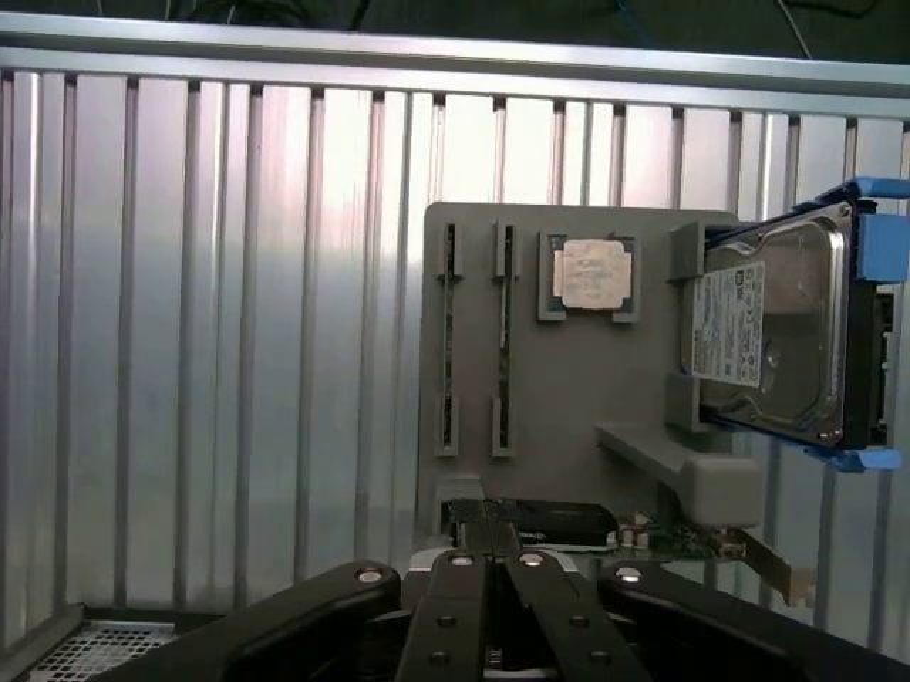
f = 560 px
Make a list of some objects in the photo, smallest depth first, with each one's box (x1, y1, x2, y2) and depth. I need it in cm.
gray plastic holder: [597, 423, 764, 529]; 23.0 cm
silver hard drive: [681, 203, 853, 446]; 26.7 cm
gray plastic holder: [668, 222, 707, 283]; 34.1 cm
gray plastic holder: [664, 372, 718, 433]; 34.3 cm

